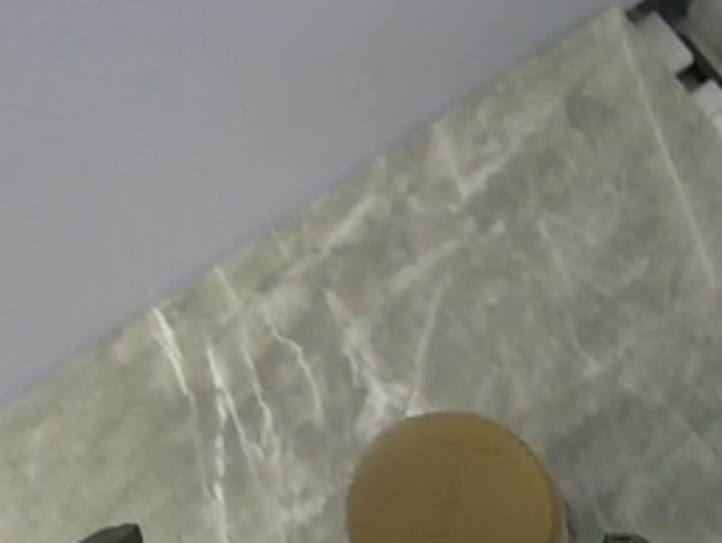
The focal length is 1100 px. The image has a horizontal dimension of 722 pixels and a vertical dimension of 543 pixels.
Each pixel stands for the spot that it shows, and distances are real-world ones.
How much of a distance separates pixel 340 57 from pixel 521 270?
0.079 meters

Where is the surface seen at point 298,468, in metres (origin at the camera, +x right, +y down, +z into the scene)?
(-0.017, 0.055, 0.304)

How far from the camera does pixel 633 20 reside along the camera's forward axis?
13.78 inches

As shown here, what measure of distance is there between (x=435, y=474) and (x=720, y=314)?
0.585 ft

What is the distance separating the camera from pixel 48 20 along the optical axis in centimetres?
21.8

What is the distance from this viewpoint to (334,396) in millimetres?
310

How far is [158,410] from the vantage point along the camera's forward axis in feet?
1.038

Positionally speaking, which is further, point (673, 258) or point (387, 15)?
point (673, 258)

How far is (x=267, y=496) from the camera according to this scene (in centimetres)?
30.3

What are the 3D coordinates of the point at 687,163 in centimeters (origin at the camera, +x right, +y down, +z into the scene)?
(9.3, -3.0, 31.6)

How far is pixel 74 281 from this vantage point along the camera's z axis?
0.976 ft

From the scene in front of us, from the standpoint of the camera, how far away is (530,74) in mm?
333

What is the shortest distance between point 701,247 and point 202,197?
0.137 metres

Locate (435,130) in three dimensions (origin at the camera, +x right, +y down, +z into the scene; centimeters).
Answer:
(2.2, -4.1, 33.2)

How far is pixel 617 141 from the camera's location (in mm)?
322

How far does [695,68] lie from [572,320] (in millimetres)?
98

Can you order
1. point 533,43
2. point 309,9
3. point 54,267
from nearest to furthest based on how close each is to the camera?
point 309,9 → point 54,267 → point 533,43

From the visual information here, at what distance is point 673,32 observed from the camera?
35.0 centimetres

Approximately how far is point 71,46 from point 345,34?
74 mm

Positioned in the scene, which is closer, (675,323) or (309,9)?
(309,9)

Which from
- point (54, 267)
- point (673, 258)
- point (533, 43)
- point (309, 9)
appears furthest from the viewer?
point (533, 43)

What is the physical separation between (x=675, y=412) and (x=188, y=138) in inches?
5.74

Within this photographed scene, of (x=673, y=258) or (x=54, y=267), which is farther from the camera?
(x=673, y=258)
